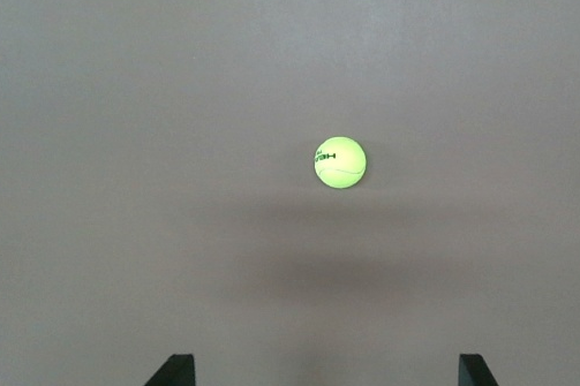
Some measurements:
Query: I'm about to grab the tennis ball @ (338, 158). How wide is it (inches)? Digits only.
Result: 2.5
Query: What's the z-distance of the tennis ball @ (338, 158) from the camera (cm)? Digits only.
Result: 54.7
